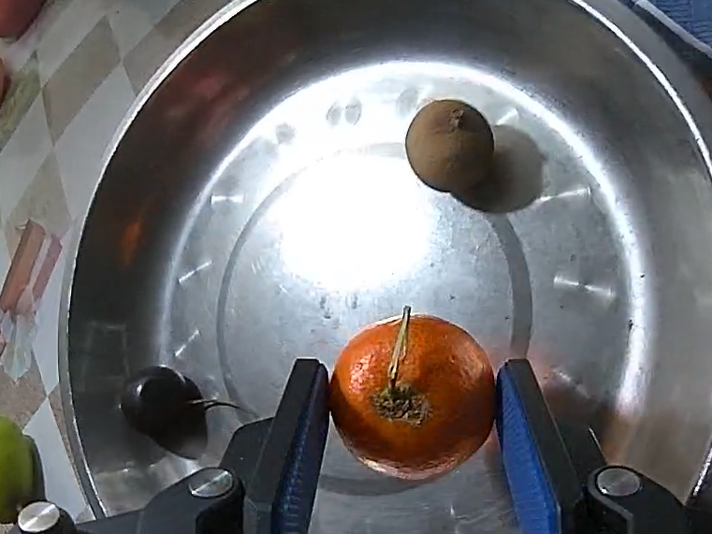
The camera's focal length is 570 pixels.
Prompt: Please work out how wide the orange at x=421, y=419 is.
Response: Around 0.036 m, I'd say.

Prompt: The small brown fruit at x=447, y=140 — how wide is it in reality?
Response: Looks like 0.025 m.

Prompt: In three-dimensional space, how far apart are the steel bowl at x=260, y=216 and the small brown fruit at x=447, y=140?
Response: About 0.084 m apart.

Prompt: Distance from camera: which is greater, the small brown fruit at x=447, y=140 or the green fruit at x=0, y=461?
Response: I'd go with the green fruit.

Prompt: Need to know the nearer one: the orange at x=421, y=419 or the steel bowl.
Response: It's the orange.

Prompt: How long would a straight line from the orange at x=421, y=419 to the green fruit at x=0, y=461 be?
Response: Estimated: 0.238 m.

